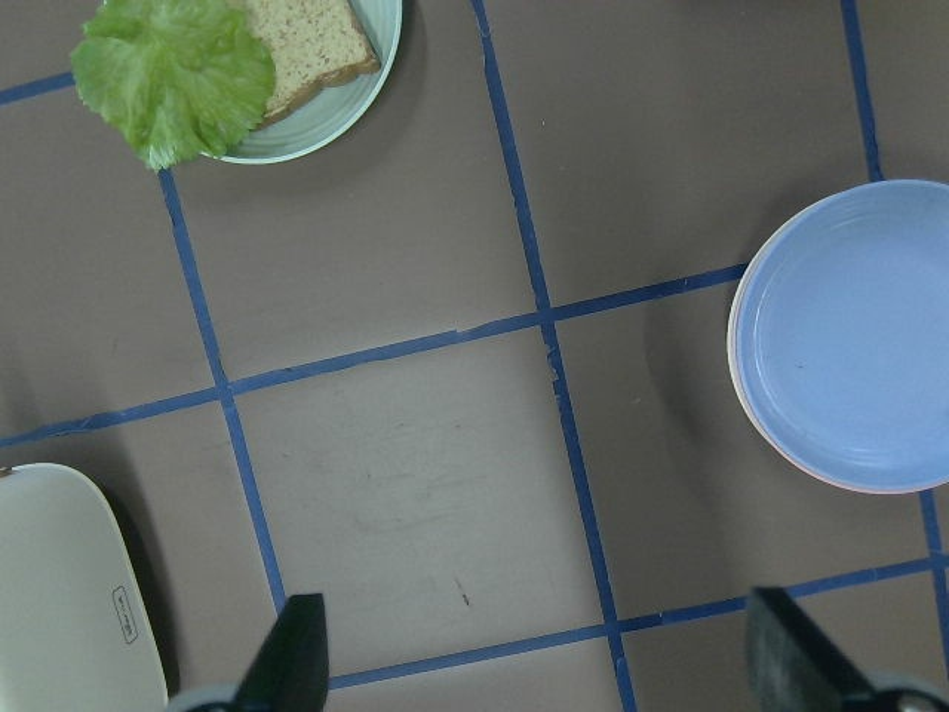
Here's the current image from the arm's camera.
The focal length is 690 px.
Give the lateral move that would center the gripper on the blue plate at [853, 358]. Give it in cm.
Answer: Right by 24.8 cm
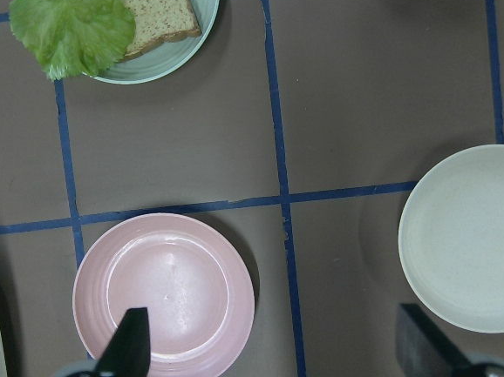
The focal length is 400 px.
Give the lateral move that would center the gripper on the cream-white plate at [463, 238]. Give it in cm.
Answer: Right by 23.5 cm
